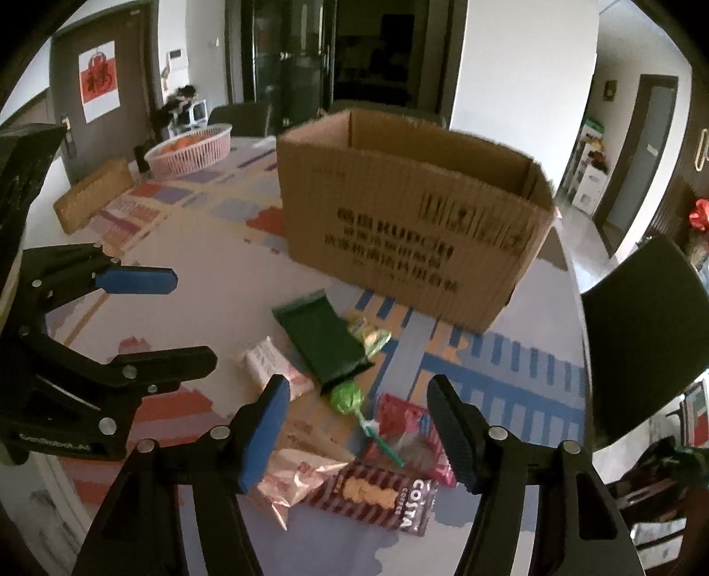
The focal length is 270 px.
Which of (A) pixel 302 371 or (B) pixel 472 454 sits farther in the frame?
(A) pixel 302 371

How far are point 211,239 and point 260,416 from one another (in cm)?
33.9

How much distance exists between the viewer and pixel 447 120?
1.032m

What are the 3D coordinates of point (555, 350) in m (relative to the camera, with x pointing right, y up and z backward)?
(0.221, -0.051, -0.247)

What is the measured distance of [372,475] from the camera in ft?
0.542

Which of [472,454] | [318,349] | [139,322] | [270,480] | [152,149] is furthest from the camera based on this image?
[152,149]

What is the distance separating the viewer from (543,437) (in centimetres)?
18.5

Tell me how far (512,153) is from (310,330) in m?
0.280

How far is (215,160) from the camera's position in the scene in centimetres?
55.2

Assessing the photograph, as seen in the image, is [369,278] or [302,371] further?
[369,278]

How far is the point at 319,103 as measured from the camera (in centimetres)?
135.6

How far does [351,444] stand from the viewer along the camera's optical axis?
0.188m

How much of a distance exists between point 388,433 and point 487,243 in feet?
0.509

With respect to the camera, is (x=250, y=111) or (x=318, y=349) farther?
(x=250, y=111)

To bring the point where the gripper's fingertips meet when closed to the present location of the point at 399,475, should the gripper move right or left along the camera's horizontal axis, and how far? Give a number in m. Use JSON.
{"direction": "right", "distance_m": 0.028}

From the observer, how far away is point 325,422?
0.199 metres

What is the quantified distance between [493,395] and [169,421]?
0.951ft

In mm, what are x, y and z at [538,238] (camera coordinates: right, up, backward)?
(124, 46, -155)

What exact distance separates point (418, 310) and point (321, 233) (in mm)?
124

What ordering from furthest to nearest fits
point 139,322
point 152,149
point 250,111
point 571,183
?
1. point 571,183
2. point 250,111
3. point 152,149
4. point 139,322

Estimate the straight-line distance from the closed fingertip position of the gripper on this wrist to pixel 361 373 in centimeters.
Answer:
10.1

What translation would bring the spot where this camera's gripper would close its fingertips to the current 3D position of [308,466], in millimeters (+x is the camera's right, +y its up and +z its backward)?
(-32, -61, -14)

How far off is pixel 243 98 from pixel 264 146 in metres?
1.495

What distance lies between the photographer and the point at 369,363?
0.741ft

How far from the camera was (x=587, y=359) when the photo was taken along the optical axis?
0.778ft

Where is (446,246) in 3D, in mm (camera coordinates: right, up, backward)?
(68, 45, -200)

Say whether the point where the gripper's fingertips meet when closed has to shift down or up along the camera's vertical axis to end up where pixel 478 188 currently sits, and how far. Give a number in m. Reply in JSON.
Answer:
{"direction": "up", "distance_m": 0.112}
